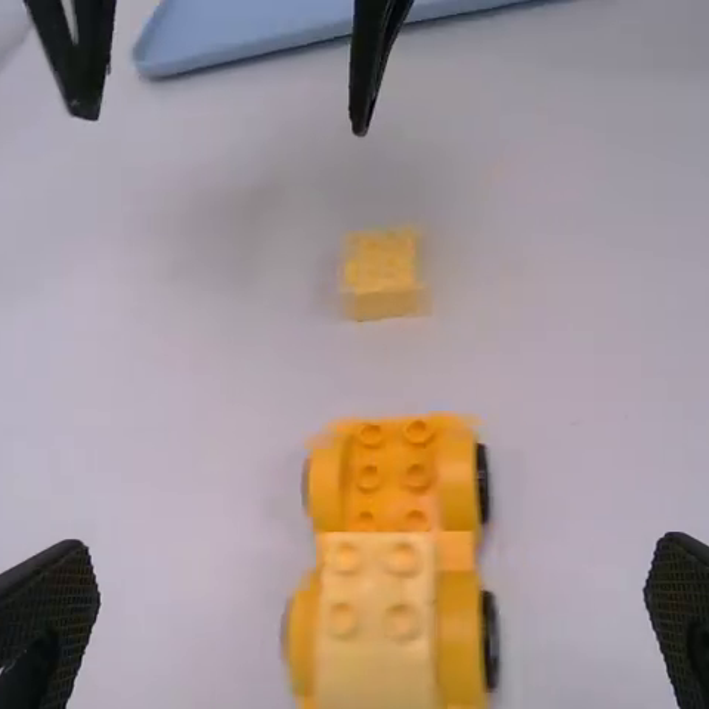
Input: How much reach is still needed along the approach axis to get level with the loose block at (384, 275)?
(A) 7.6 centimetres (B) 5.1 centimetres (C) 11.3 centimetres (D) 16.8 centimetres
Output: D
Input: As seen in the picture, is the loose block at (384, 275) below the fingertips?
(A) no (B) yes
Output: A
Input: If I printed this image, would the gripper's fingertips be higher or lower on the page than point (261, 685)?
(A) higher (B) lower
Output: A
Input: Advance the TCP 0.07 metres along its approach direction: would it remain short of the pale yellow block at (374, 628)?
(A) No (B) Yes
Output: A
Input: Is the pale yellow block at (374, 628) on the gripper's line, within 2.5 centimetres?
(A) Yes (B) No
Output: B
